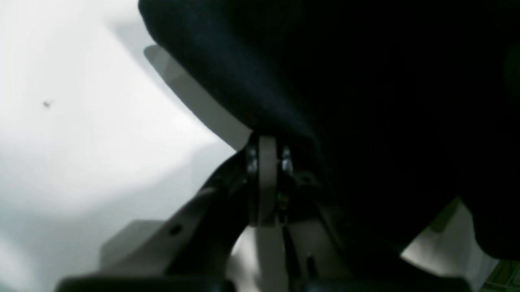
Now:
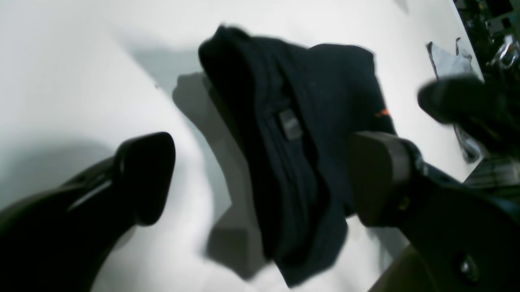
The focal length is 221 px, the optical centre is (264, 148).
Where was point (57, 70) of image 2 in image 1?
out of view
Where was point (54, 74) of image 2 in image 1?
out of view
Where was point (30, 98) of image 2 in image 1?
out of view
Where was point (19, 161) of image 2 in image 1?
out of view
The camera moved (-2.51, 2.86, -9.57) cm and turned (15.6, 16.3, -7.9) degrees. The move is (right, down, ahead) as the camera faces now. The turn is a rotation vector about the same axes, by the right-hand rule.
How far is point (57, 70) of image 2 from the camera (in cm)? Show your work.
In image 1: out of view, so can't triangulate
Depth ≈ 13.2 cm
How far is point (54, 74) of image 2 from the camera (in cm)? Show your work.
In image 1: out of view, so can't triangulate
Depth ≈ 13.1 cm
